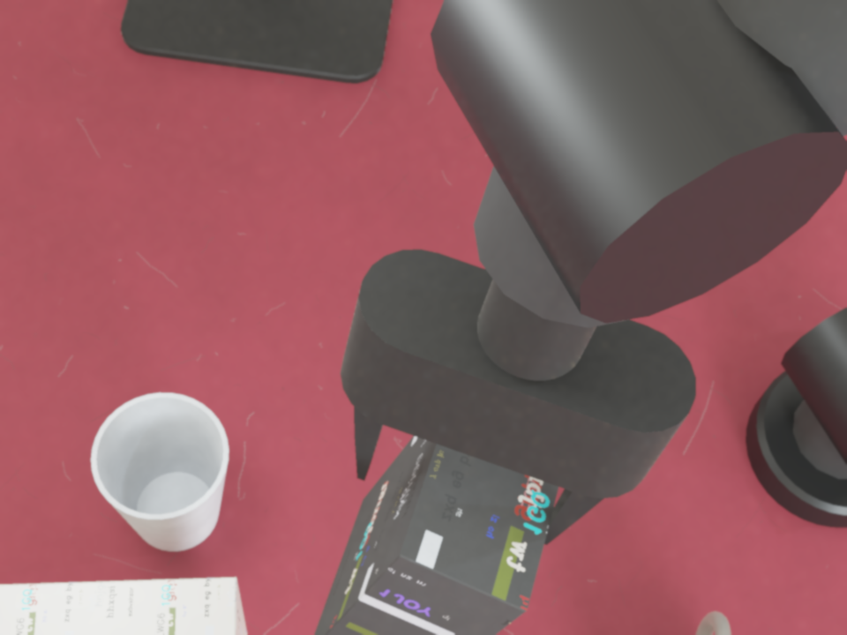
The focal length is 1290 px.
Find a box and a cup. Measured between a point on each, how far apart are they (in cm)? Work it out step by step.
Box: pixel (440, 548), depth: about 58.0 cm
Cup: pixel (163, 468), depth: about 89.5 cm
Difference in the image plane: about 18.7 cm
Depth difference = 89.5 - 58.0 = 31.5 cm
Total distance = sqrt(difference in the image plane^2 + depth difference^2) = sqrt(18.7^2 + 31.5^2) = 36.6 cm
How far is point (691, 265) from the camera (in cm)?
39.5
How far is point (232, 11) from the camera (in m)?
1.088
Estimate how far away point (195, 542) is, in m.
0.876
